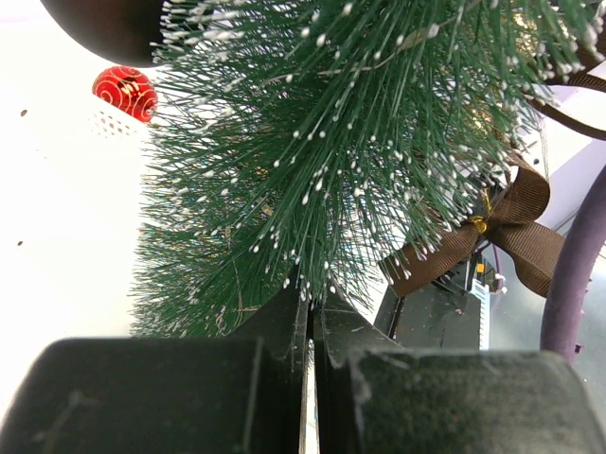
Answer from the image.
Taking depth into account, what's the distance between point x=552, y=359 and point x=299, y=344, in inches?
2.0 in.
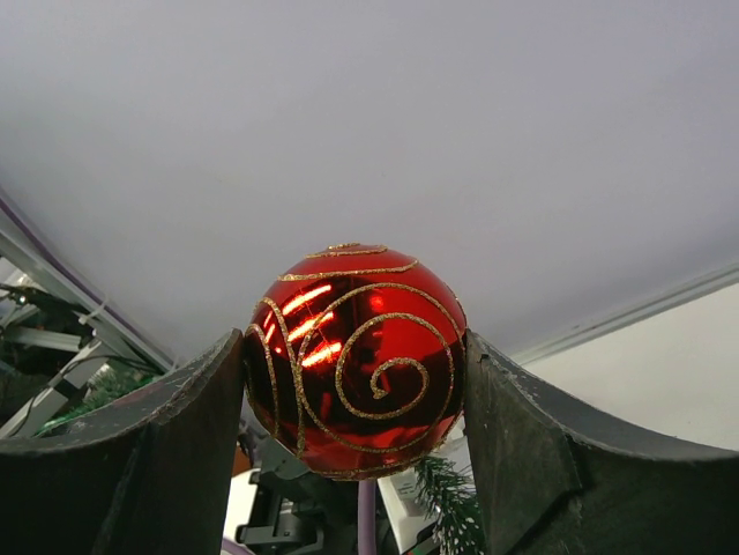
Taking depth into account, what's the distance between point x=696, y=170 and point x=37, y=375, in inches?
122.7 in.
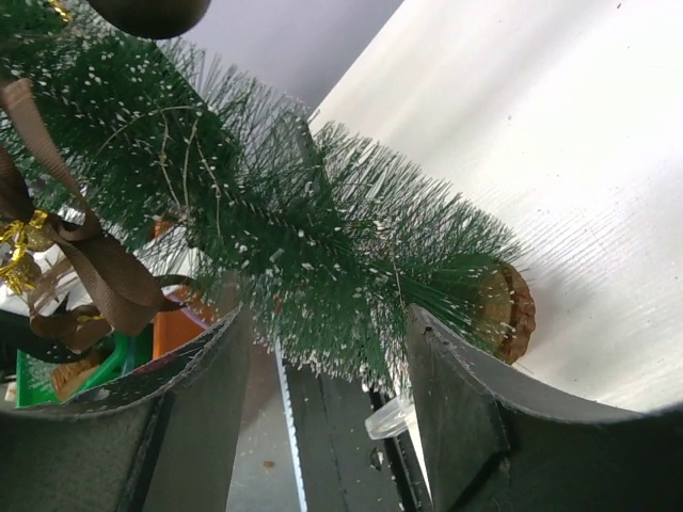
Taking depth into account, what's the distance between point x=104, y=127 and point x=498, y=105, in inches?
13.5 in.
